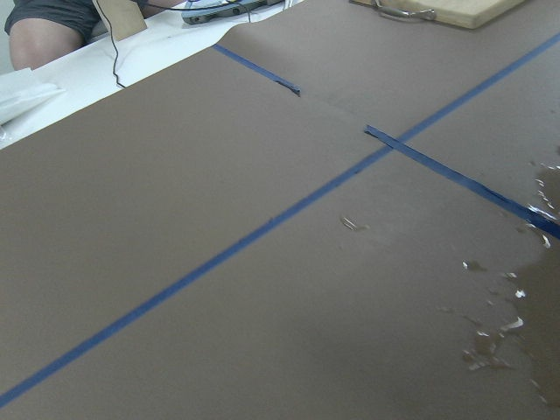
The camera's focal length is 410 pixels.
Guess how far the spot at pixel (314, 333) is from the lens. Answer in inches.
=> roughly 10.3 in
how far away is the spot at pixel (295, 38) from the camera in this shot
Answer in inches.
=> roughly 23.1 in
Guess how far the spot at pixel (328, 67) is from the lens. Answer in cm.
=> roughly 50.2 cm
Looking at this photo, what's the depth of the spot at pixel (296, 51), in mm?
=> roughly 558 mm
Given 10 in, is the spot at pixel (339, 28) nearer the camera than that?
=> no
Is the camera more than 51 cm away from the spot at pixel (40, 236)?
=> no
